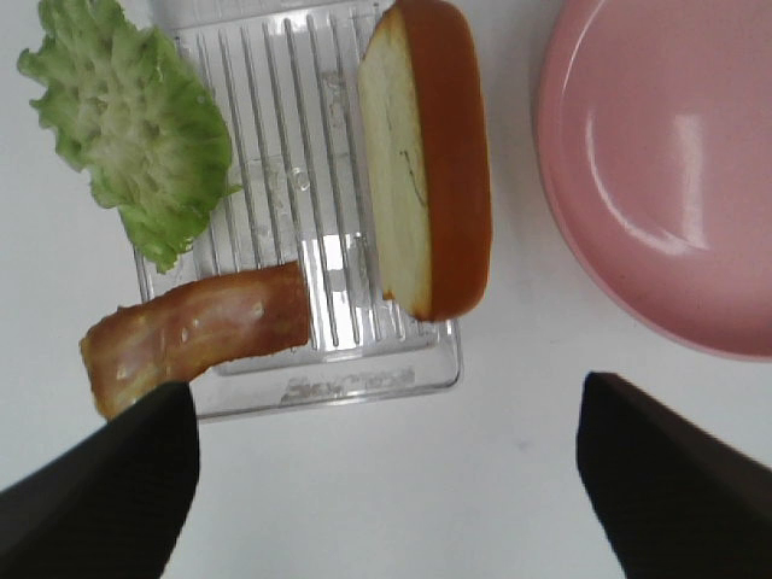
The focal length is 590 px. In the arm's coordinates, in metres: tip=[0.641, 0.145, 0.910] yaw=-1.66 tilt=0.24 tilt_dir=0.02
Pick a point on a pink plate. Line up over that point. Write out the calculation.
Pink plate: pixel (655, 99)
Where the gripper would land: (385, 289)
Error right in the picture ≈ 0.126 m
Error up in the picture ≈ 0.090 m
Picture right, in the arm's axes = (cos(yaw), sin(yaw)) = (cos(-1.66), sin(-1.66)) = (-0.089, -0.996)
Picture up, in the arm's axes = (-sin(yaw), cos(yaw)) = (0.996, -0.089)
Move = error right · picture right + error up · picture up = 0.126 · (-0.089, -0.996) + 0.090 · (0.996, -0.089) = (0.078, -0.134) m
Goal = tip + move = (0.641, 0.145) + (0.078, -0.134) = (0.719, 0.011) m
Length of the move = √(0.078² + (-0.134)²) = 0.155 m
Lined up to begin with (within 0.02 m)? 0.155 ≥ 0.02, so no
